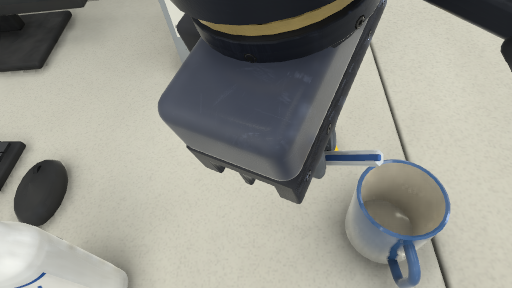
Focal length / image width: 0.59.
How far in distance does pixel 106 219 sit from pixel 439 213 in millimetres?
378

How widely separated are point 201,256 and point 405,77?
15.78 inches

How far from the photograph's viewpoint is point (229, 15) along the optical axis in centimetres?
7.3

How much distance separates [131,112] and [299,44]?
46.7 cm

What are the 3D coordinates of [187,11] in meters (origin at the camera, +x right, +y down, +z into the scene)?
(-0.018, -0.035, 0.080)

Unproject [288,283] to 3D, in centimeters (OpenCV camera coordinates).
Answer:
(3.5, 15.0, 32.9)

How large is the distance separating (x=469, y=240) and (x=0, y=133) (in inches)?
26.85

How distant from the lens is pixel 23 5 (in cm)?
55.4

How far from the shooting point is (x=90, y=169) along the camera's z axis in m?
0.440

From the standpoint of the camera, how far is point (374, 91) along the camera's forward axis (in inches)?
18.56

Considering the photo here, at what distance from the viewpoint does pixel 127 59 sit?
0.576m

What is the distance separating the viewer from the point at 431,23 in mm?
549

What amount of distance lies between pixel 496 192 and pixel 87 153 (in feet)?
1.796

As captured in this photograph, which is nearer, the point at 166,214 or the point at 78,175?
the point at 166,214

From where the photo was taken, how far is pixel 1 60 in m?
0.586

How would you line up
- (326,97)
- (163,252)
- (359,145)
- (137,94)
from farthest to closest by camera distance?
(137,94) > (359,145) > (163,252) > (326,97)

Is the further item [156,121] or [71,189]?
[156,121]

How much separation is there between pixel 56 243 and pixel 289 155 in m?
0.239

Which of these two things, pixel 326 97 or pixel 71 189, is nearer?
pixel 326 97

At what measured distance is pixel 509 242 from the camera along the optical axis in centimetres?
33.1

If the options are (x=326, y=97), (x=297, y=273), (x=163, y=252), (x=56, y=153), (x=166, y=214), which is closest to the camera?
(x=326, y=97)

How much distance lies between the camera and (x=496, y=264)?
12.60 inches

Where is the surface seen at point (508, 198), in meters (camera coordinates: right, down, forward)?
(0.295, 0.064, 0.358)
